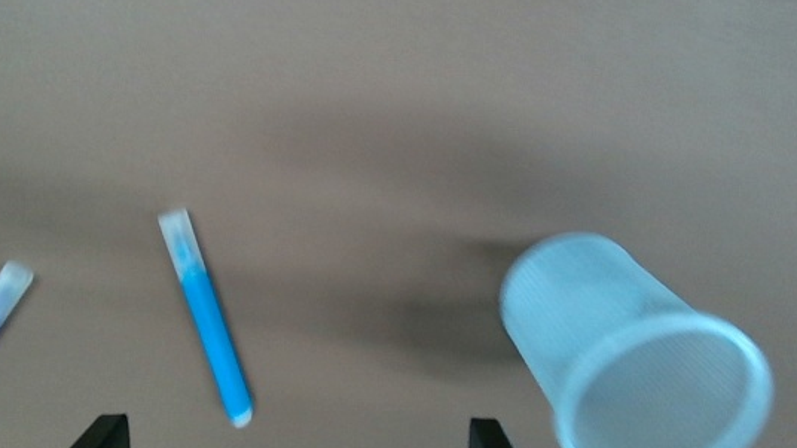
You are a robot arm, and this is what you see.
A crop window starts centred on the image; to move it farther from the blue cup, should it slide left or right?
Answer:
Left
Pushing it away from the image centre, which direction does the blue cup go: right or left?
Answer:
Right
